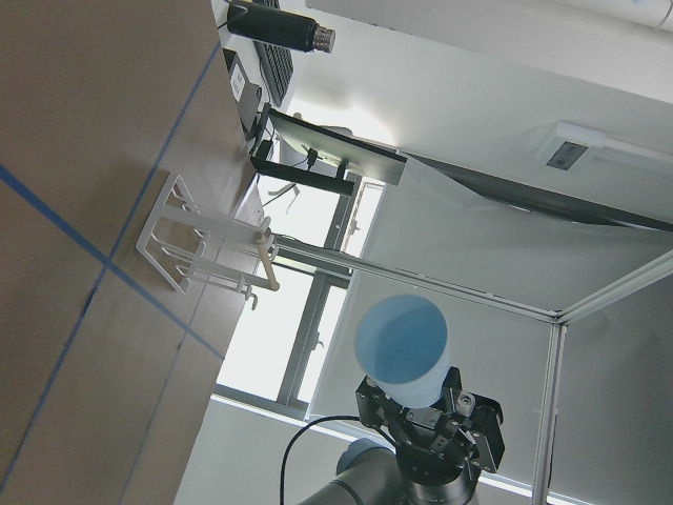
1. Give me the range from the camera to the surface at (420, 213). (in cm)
311 cm
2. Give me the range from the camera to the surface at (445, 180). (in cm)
316 cm
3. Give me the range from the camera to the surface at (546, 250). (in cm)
304 cm
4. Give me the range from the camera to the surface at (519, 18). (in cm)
226 cm
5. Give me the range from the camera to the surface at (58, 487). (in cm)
68 cm
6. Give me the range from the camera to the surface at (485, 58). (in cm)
227 cm
